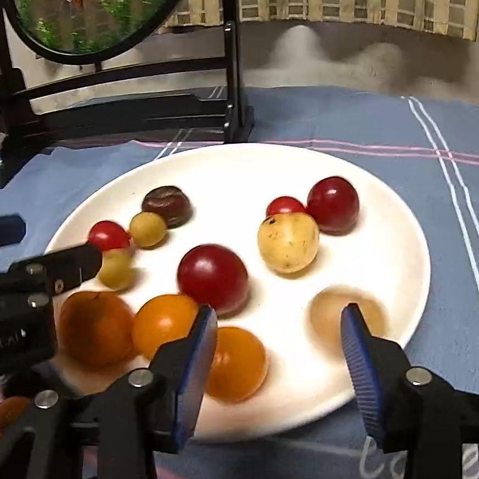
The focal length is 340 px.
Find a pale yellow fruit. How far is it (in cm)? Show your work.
Location: (287, 237)
Edge pixels: (258, 243), (318, 243)
Apparent span = 318 - 258 = 60 px
True span ≈ 3.7 cm
Distance = focal length * true span / apparent span = 340 * 3.7 / 60 = 21.0 cm
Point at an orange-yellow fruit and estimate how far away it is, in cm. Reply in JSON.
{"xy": [238, 371], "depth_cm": 13.2}
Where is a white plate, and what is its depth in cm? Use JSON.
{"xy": [229, 182], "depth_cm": 28.9}
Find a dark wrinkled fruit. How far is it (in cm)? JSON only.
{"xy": [168, 202], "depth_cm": 24.8}
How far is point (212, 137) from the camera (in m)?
0.397
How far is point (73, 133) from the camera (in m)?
0.384
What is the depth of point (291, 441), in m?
0.136
